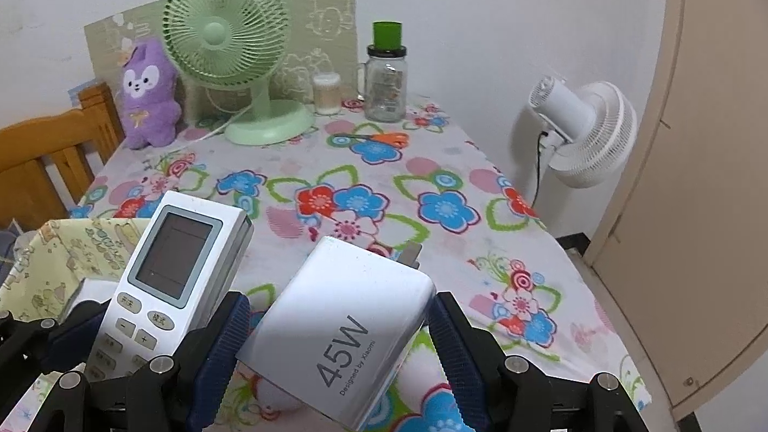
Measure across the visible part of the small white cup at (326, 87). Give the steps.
Physical span ≈ 8.6 cm
Endpoints: (325, 72), (328, 115)
Span in the image = √((328 − 325)² + (115 − 72)²) = 43 px
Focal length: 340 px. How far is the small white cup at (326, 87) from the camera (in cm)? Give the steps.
Distance from the camera = focal length × physical span ÷ span in the image = 340 × 8.6 ÷ 43 = 68.0 cm
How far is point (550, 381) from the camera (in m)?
0.063
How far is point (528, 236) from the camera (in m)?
0.365
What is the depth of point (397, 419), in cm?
22.0
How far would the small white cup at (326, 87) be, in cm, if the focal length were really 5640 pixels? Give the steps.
Distance from the camera = focal length × physical span ÷ span in the image = 5640 × 8.6 ÷ 43 = 1128.0 cm
